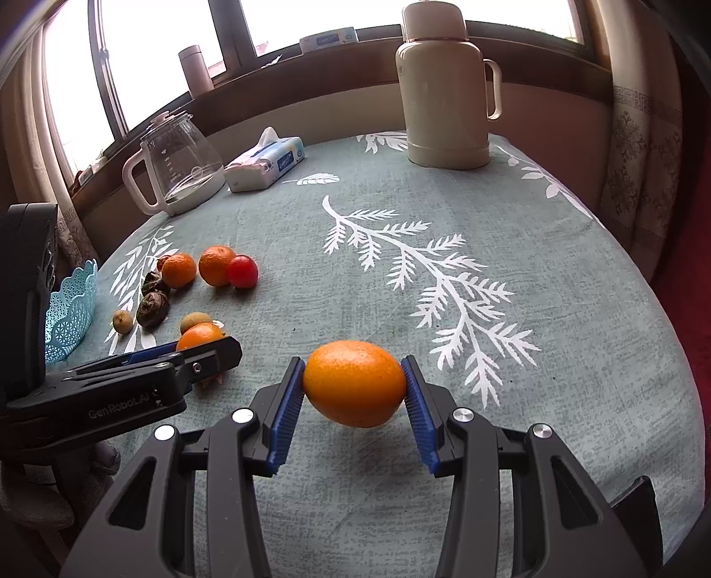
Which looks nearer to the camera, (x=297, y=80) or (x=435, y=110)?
(x=435, y=110)

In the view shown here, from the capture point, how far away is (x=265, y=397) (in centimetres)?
8.6

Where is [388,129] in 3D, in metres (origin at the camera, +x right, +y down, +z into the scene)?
(0.078, -0.369, 0.532)

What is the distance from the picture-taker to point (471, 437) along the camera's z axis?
0.063 meters

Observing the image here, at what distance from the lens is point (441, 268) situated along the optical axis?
19.5 centimetres

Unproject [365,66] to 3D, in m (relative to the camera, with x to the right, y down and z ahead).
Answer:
(0.026, -0.492, 0.440)

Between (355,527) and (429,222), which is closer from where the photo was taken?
(355,527)

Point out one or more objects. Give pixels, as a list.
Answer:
- blue basket (71,311)

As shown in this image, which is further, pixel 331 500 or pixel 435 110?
pixel 435 110

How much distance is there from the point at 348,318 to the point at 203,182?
44.7cm

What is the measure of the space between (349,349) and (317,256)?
14.5cm

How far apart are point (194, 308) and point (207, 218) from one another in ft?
0.630

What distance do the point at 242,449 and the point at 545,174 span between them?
15.55 inches

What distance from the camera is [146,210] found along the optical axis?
0.402 meters

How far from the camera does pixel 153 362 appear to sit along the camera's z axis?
96mm

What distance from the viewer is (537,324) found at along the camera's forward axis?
143mm

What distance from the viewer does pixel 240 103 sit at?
1.639 ft

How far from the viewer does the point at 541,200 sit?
0.747ft
